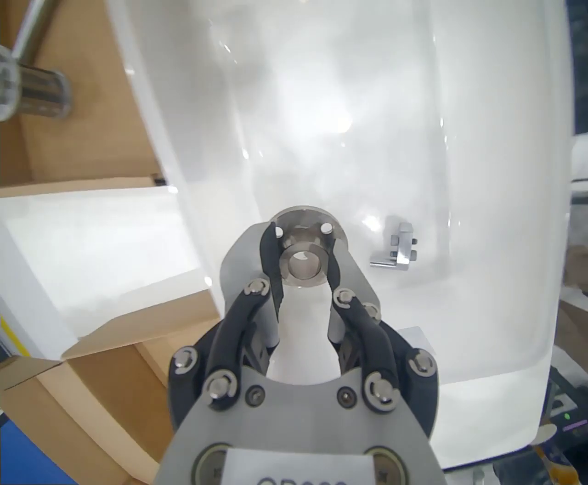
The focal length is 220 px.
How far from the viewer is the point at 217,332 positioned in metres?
0.077

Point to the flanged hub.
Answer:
[314,219]

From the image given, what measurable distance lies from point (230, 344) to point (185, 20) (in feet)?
0.743

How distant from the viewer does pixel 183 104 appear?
13.8 centimetres

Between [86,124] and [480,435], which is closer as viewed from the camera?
[86,124]

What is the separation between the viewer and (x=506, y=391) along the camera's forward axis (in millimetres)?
252

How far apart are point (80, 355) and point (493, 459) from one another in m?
0.601

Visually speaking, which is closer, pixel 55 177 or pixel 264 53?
pixel 264 53

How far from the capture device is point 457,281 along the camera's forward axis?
0.215 meters

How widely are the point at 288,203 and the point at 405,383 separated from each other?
0.536 ft

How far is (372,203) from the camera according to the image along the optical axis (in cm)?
19.8

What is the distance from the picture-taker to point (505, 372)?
0.243m

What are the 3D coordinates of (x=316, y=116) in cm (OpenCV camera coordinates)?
(2.1, -10.6, 18.0)

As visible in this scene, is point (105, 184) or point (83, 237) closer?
point (105, 184)

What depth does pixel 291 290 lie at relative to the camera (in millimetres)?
230

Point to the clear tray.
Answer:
(482, 207)

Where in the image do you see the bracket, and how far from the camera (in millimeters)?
[397, 253], 204 millimeters

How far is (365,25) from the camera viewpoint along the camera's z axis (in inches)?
6.18

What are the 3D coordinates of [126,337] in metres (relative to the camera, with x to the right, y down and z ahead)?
(-0.161, 0.091, 0.206)

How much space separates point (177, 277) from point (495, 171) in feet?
1.062
